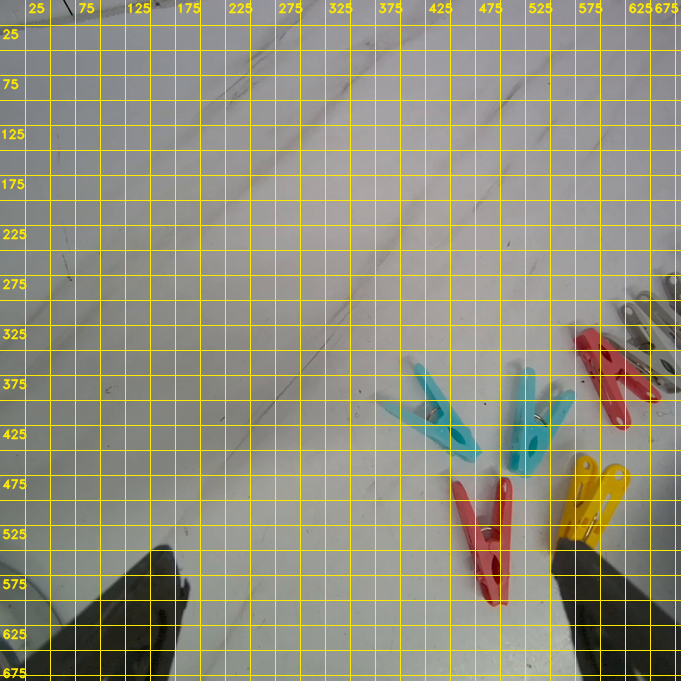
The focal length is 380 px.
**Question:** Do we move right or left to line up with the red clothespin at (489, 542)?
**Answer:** Right

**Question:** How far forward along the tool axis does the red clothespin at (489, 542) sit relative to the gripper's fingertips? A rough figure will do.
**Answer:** 7 cm

